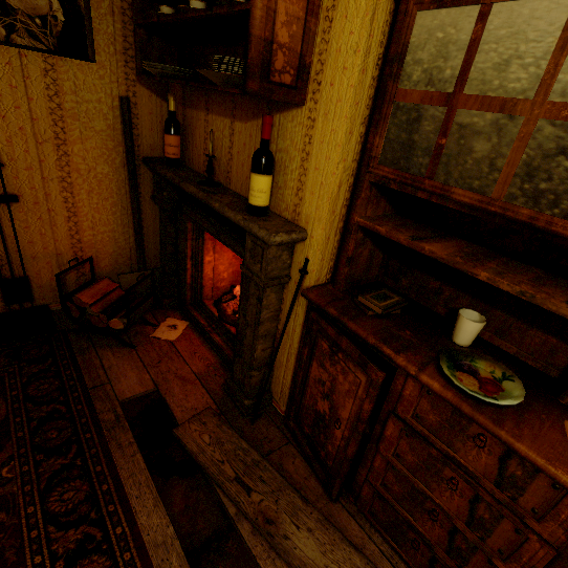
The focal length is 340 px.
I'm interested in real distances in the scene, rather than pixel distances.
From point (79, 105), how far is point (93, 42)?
1.30 ft

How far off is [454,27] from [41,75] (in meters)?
2.35

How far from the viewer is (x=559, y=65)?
33.9 inches

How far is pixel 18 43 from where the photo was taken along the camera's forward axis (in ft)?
6.58

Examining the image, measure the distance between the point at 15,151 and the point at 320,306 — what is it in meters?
2.21

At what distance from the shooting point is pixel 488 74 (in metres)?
1.00

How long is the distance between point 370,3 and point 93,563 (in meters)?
2.40

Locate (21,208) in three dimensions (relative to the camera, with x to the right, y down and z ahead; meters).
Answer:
(-1.79, -0.52, 2.37)

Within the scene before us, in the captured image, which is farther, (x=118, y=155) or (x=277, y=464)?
(x=118, y=155)

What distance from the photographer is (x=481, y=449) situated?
114 centimetres

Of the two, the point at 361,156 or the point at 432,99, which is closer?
the point at 432,99

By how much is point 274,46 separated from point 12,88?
1.78m

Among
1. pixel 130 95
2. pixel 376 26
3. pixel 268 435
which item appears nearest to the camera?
pixel 376 26

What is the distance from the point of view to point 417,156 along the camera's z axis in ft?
4.07

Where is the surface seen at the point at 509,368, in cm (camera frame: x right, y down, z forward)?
(93, 35, 134)

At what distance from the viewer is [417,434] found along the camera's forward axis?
132 cm

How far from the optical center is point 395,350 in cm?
134

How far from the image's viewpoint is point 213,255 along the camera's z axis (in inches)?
111

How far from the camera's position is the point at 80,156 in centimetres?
244

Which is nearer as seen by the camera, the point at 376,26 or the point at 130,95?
the point at 376,26

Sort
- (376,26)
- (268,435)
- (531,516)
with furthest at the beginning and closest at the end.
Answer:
1. (268,435)
2. (376,26)
3. (531,516)

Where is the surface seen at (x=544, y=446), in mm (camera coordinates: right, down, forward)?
(808, 505, 1007)

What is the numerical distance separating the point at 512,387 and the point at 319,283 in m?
0.94
